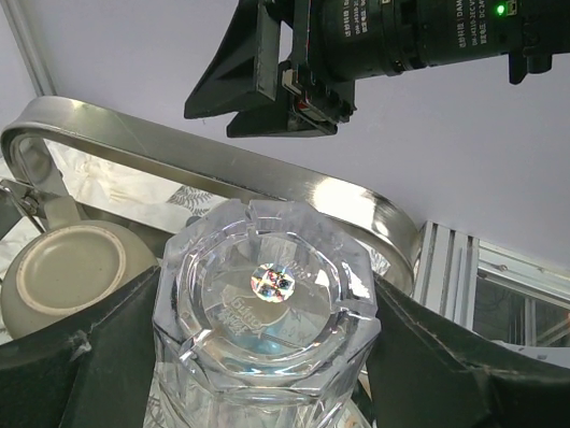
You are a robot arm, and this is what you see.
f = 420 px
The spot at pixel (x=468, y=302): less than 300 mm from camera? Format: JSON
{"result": false}
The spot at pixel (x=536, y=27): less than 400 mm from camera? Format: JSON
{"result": true}
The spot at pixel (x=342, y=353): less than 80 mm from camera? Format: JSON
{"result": false}
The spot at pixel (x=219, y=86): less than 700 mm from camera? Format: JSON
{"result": true}
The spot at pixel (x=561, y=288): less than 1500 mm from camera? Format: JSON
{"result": true}
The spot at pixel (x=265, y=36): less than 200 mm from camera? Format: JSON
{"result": false}
